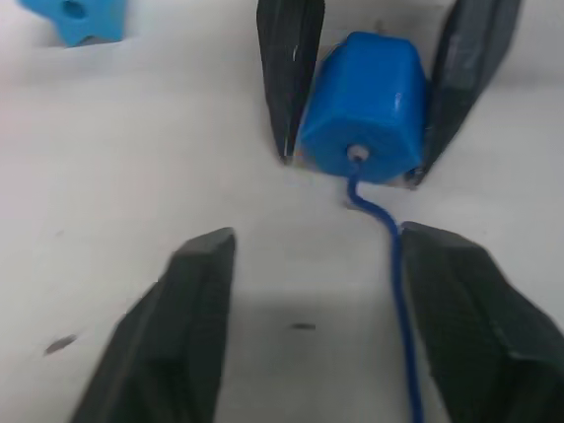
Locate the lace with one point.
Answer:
(402, 303)

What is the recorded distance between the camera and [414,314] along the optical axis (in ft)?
0.310

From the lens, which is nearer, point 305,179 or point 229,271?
point 229,271

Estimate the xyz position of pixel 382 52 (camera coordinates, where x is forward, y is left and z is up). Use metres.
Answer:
(0.103, -0.027, 0.043)

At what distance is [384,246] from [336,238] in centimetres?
1.4

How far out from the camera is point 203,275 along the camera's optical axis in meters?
0.071

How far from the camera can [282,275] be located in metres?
0.108

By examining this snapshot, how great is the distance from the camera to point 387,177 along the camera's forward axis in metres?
0.114

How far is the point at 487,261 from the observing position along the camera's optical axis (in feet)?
0.238

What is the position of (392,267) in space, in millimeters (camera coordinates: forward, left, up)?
(108, -31, -15)

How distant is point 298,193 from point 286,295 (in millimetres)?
31

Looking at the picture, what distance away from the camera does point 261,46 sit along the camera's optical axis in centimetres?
10.9

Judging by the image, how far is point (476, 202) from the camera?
11.4 centimetres

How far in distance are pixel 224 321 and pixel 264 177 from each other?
54mm

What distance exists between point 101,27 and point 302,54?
8.4cm

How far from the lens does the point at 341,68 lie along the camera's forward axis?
10.4 centimetres

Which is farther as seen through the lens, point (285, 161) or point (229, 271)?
point (285, 161)
